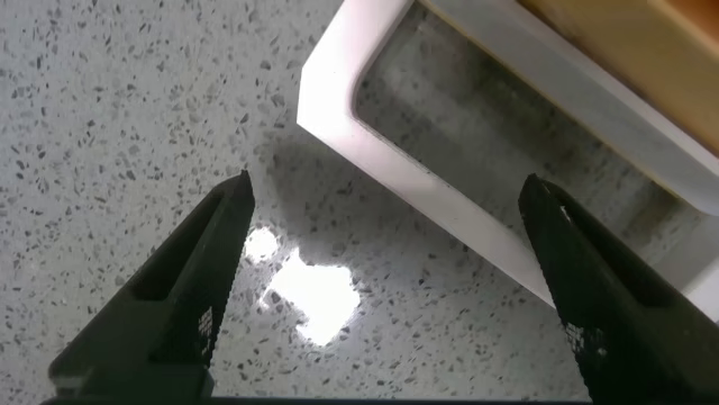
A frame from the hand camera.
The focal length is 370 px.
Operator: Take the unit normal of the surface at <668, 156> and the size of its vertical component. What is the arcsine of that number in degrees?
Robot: 30
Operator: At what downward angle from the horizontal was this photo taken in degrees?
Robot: 80
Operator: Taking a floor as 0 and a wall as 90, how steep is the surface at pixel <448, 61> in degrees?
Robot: 0
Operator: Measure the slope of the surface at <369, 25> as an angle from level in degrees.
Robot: 5
